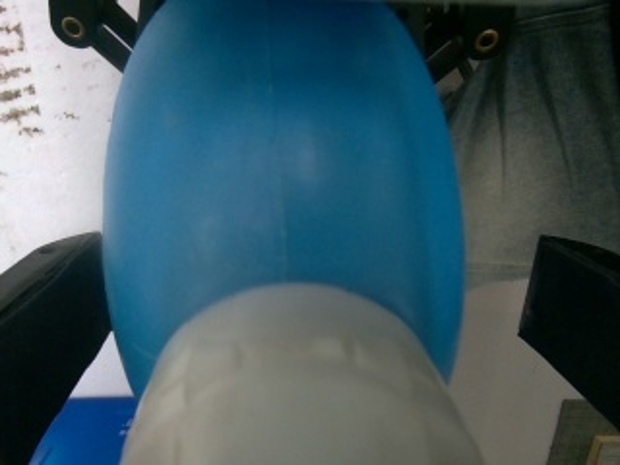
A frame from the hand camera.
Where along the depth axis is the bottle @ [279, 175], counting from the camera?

I'd say 2.9 inches.

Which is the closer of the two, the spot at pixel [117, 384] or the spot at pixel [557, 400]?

The spot at pixel [117, 384] is closer.

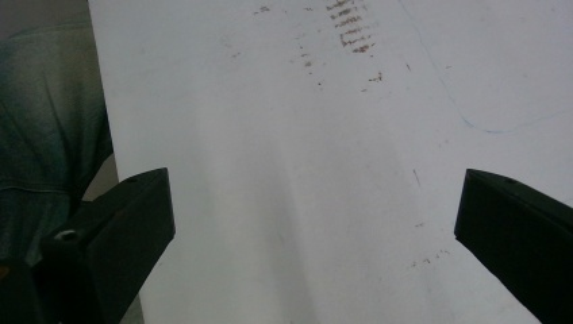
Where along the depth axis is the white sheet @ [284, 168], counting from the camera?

I'd say 9.6 inches.

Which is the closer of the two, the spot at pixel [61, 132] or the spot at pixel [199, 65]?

The spot at pixel [199, 65] is closer.

